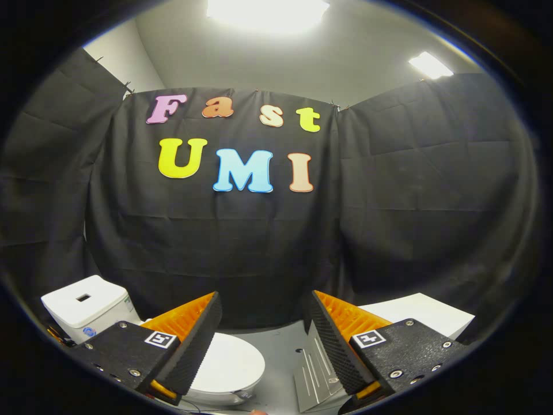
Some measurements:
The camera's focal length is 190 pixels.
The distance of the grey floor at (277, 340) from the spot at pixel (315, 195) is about 1.190 metres.
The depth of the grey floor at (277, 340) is 0.970 metres.
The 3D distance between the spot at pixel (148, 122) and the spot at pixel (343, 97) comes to 1.974 metres.
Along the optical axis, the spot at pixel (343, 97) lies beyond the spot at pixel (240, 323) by 0.660 metres.
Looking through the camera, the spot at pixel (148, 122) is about 1.042 metres away.
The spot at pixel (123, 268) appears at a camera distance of 0.849 metres.
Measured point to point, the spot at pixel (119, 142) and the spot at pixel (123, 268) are 1.008 metres apart.
